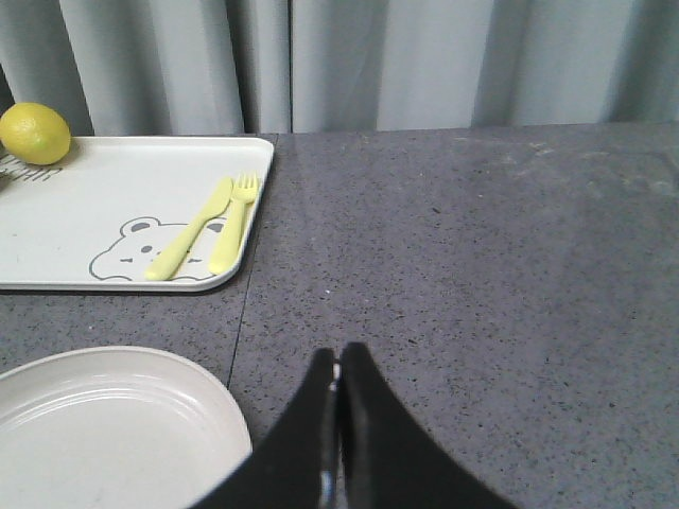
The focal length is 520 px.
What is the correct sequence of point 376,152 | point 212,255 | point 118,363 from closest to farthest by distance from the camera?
point 118,363
point 212,255
point 376,152

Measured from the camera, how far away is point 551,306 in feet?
1.29

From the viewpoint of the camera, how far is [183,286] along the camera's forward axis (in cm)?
40.0

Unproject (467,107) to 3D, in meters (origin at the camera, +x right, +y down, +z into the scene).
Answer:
(0.164, -0.168, 0.656)

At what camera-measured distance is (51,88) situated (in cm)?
66.2

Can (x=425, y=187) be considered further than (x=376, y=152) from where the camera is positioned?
No

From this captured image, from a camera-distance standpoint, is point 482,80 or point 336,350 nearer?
point 336,350

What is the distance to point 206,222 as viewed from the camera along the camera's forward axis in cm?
48.6

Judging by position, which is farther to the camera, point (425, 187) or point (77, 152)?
point (77, 152)

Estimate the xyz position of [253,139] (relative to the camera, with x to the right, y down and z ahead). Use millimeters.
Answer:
(-97, -120, 609)

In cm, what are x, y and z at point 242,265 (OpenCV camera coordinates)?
(-7.9, 2.0, 44.0)

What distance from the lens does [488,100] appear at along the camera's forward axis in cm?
66.2

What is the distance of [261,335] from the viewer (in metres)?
0.38

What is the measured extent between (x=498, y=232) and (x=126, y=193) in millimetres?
367

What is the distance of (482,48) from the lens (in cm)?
61.1

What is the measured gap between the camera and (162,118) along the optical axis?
0.69 m

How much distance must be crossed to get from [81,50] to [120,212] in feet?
0.76

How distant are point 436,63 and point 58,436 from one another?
54.1cm

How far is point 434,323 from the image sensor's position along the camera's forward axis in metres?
0.38

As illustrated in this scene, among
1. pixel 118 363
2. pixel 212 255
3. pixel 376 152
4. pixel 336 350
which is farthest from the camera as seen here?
pixel 376 152

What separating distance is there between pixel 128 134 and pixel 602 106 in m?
0.60

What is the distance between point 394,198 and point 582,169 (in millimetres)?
214

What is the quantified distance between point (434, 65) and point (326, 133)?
0.15 m
